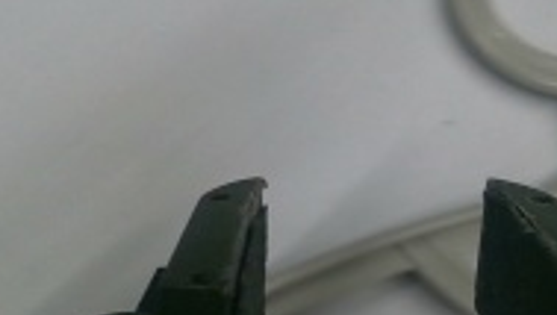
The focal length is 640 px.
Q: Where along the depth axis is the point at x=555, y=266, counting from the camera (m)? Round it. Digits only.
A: 0.08
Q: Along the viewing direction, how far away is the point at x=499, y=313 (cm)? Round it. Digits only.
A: 9
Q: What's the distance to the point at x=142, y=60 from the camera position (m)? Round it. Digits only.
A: 0.18
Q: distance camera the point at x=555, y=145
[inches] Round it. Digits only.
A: 7
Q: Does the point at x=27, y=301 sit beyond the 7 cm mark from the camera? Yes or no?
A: yes
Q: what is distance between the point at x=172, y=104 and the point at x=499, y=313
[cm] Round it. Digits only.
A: 11
